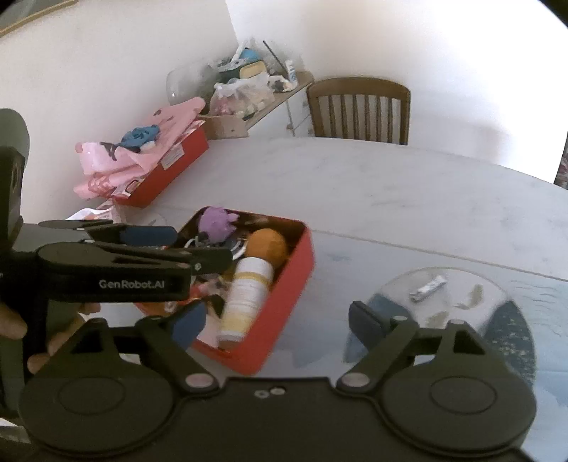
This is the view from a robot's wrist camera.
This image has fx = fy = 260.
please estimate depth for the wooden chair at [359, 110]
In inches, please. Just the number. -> 40.6
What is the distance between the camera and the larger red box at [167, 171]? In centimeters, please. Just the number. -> 60.6
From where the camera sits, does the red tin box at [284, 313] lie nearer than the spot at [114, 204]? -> yes
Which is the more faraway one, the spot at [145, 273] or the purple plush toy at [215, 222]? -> purple plush toy at [215, 222]
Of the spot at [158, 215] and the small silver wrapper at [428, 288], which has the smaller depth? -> small silver wrapper at [428, 288]
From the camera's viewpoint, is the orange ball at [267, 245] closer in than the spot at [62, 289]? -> no
